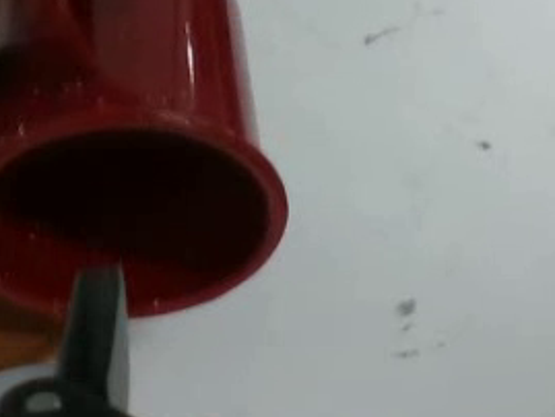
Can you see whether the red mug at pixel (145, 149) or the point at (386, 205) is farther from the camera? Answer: point at (386, 205)
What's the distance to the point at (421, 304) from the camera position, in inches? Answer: 19.4
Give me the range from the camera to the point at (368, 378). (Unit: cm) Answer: 46.6
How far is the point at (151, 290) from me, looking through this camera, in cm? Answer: 40.0
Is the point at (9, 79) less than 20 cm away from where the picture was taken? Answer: No.
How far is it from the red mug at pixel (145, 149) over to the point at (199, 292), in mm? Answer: 59
